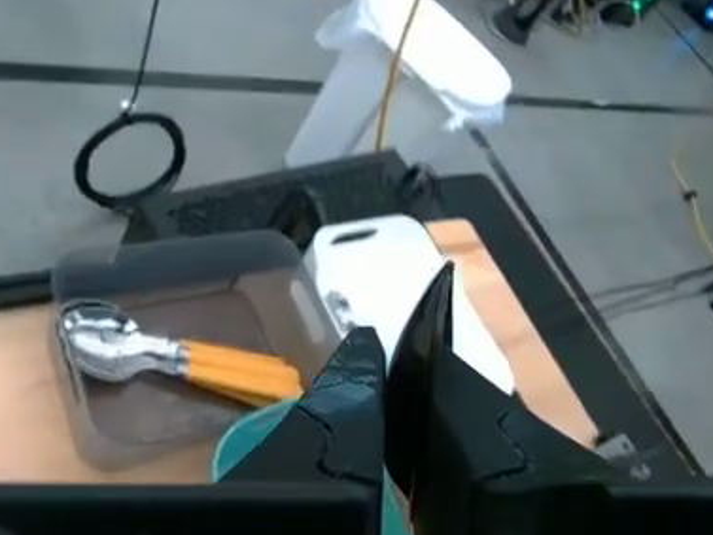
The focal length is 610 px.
Question: Is the spot at (596,225) at a shallower depth than the gray bin @ (273,267)?
Answer: nope

Question: Is the orange-handled spoon @ (171,358) more than 0.9 ft from where the picture was taken?
Answer: yep

Question: What's the as-the-crow-flies distance from the orange-handled spoon @ (171,358) to the spot at (596,225)? [feet]
Answer: 8.5 ft

Question: I need to know: is the spot at (118,426) over 3 ft from the camera?
Answer: nope

Question: What's the distance to the spot at (676,69) from the camera position? [feet]
Answer: 14.9 ft

Question: What distance is the spot at (643,42) from the camera at? [feet]
Answer: 14.8 ft

